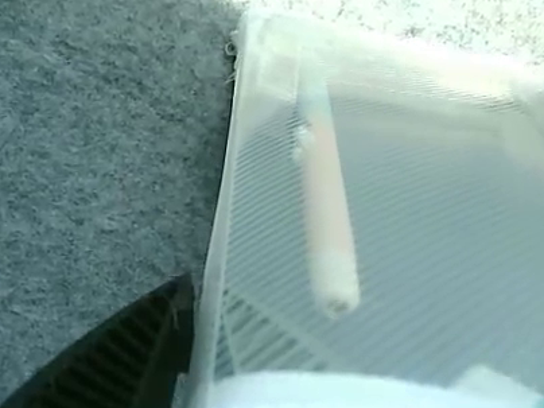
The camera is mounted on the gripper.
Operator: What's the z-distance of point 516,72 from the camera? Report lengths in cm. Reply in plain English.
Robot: Depth: 27.3 centimeters.
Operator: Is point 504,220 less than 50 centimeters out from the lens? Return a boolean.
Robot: true
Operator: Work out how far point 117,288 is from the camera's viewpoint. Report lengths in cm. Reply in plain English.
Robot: It's roughly 24.3 centimeters from the lens.
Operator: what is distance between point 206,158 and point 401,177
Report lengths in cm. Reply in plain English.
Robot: About 7.7 centimeters.
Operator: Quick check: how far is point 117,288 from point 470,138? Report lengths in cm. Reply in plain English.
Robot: I get 15.7 centimeters.
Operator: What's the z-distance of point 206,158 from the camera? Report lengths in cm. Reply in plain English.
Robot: The depth is 24.7 centimeters.
